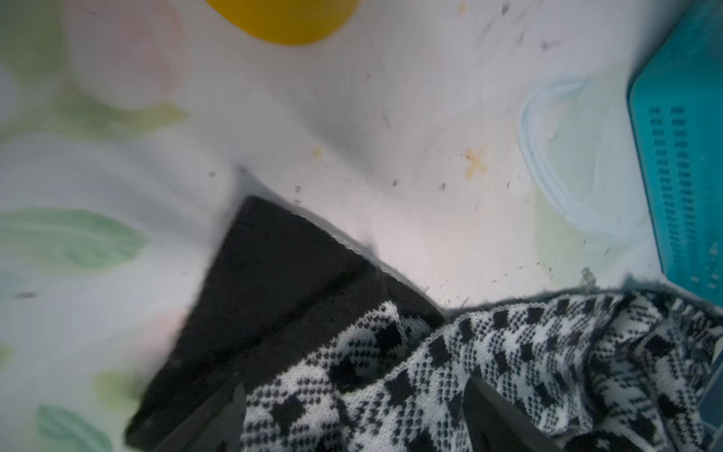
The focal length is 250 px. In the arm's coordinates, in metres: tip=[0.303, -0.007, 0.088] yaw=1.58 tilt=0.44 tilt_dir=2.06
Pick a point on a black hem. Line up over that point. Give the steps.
Black hem: pixel (274, 274)
Going straight down, the gripper lands at: (309, 296)
Offset right in the picture ≈ -0.020 m
Offset up in the picture ≈ 0.017 m
Picture right, in the arm's axes = (cos(yaw), sin(yaw)) = (cos(1.58), sin(1.58)) = (-0.009, 1.000)
Picture up, in the arm's axes = (-sin(yaw), cos(yaw)) = (-1.000, -0.009)
Move = offset right * picture right + offset up * picture up = -0.020 * (-0.009, 1.000) + 0.017 * (-1.000, -0.009) = (-0.017, -0.020) m
Goal = tip + move = (0.303, -0.007) + (-0.017, -0.020) = (0.286, -0.027) m
Length of the move = sqrt((-0.017)^2 + (-0.020)^2) = 0.026 m
Already lined up (within 0.02 m)? 0.026 >= 0.02, so no
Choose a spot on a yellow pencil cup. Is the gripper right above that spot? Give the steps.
Yellow pencil cup: pixel (281, 19)
Going straight down, the gripper lands at: (309, 296)
Offset right in the picture ≈ -0.007 m
Offset up in the picture ≈ 0.138 m
Picture right, in the arm's axes = (cos(yaw), sin(yaw)) = (cos(1.58), sin(1.58)) = (-0.009, 1.000)
Picture up, in the arm's axes = (-sin(yaw), cos(yaw)) = (-1.000, -0.009)
Move = offset right * picture right + offset up * picture up = -0.007 * (-0.009, 1.000) + 0.138 * (-1.000, -0.009) = (-0.138, -0.008) m
Goal = tip + move = (0.303, -0.007) + (-0.138, -0.008) = (0.165, -0.015) m
Length of the move = sqrt((-0.138)^2 + (-0.008)^2) = 0.138 m
Lined up (within 0.02 m)? 0.138 >= 0.02, so no
